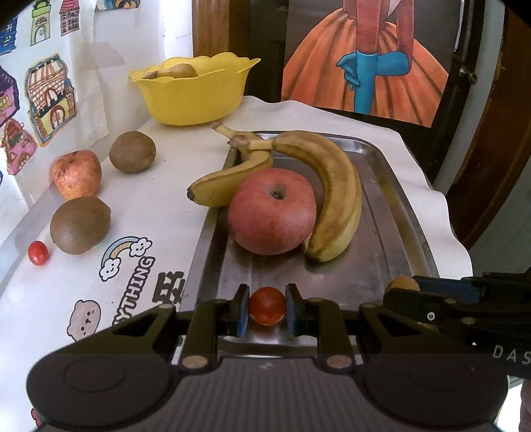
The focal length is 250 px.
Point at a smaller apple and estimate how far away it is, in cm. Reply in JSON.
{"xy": [77, 174], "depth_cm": 20.7}
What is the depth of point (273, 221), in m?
0.17
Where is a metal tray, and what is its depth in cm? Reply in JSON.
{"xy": [392, 213], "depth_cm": 24.3}
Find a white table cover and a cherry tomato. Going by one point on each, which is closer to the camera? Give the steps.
White table cover: pixel (159, 206), depth ≈ 24.0 cm
Cherry tomato: pixel (267, 306), depth ≈ 13.7 cm
Comparison: 13.7 < 24.0
Answer: cherry tomato
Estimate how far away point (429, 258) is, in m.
0.19
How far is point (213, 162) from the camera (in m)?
0.30
